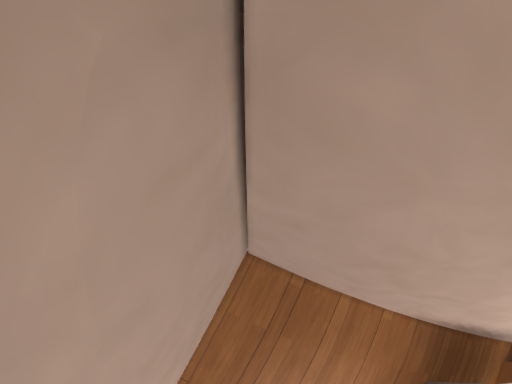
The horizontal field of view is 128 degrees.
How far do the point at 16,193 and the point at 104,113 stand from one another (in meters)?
0.117

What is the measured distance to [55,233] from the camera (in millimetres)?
171

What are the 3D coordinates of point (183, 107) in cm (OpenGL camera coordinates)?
(-10.8, 12.6, -31.4)

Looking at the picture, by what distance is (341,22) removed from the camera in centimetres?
24.1

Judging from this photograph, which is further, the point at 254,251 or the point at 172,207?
the point at 254,251

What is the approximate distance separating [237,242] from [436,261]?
1.049m

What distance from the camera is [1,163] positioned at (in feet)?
0.310

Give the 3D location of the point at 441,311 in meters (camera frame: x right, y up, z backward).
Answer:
(1.432, -0.922, -1.180)

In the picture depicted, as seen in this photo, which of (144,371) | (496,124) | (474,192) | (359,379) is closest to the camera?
(496,124)

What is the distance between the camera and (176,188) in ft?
1.313

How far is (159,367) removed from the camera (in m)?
0.745

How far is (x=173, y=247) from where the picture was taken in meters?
0.487

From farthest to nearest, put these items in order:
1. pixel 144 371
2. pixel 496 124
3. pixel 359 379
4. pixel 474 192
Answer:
pixel 359 379
pixel 144 371
pixel 474 192
pixel 496 124

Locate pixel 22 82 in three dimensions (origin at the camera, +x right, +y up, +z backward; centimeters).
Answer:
(-17.0, 8.0, -8.9)

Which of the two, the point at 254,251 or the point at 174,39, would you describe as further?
the point at 254,251

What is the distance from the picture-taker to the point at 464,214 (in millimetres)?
401

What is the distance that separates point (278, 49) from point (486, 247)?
2.595 feet

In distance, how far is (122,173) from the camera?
249mm

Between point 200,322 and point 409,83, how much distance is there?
1.551 metres

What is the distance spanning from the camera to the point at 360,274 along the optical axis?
1.167 m

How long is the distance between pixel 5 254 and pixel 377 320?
8.184 feet

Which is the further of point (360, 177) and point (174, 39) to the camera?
point (360, 177)

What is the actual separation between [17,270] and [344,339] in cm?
230.4
